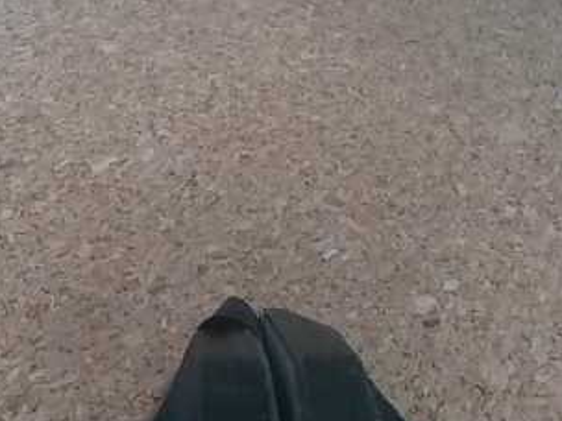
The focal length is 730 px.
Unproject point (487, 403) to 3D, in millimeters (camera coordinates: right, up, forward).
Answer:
(31, -29, 112)

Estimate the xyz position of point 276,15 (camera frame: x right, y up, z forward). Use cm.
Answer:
(-0.2, 4.5, 17.5)

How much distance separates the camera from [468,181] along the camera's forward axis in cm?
14.6

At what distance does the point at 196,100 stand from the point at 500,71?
0.071 m

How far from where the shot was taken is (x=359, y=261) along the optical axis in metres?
0.127

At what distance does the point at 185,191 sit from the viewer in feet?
0.432

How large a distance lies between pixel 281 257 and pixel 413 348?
0.026 meters

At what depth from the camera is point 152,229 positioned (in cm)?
12.4

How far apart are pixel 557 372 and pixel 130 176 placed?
0.078 meters

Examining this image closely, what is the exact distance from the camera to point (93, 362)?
0.105m

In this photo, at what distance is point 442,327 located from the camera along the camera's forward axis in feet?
0.395

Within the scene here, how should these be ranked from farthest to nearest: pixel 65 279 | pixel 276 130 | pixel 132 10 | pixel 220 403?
pixel 132 10 → pixel 276 130 → pixel 65 279 → pixel 220 403

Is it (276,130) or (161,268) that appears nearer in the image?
(161,268)

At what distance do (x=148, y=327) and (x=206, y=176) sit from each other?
35 mm

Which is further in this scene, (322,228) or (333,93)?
(333,93)

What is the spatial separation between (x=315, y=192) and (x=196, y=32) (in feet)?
0.173

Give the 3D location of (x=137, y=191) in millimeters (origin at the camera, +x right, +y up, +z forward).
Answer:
(-26, 3, 130)

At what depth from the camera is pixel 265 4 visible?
178mm

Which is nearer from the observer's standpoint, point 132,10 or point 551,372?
point 551,372

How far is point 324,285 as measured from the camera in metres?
0.122

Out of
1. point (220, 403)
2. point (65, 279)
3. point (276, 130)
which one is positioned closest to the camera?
point (220, 403)

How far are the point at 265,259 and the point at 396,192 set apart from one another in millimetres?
31

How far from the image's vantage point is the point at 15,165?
0.423ft
